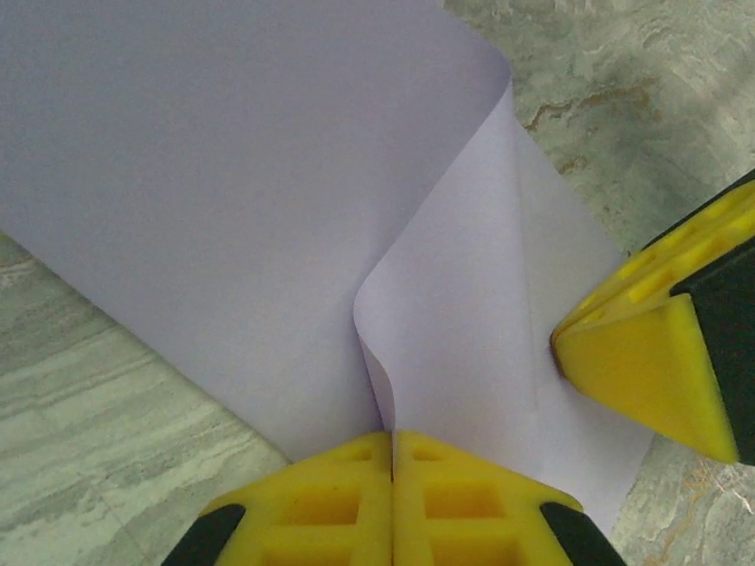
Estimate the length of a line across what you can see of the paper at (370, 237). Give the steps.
Physical size ≈ 13.5 cm
Edges: (12, 237), (603, 237)
Size in pixels = 603 − 12 = 591 px
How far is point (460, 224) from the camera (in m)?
0.107
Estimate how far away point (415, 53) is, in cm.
10.8
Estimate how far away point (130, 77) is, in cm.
8.3
